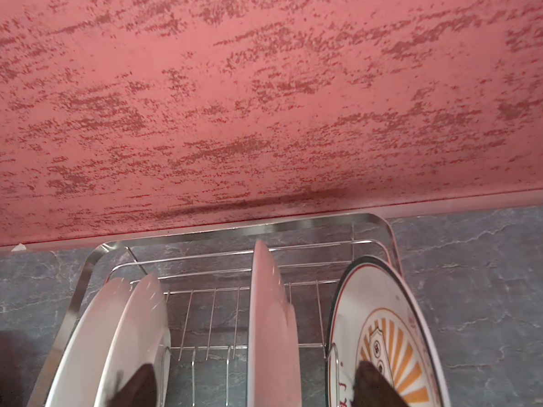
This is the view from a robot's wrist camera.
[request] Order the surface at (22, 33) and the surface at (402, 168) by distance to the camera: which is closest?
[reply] The surface at (22, 33).
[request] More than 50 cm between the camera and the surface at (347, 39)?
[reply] No.
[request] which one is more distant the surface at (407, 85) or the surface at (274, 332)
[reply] The surface at (407, 85).
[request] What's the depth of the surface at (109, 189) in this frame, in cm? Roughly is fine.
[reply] 41 cm.
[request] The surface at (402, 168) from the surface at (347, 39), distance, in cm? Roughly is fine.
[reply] 17 cm.
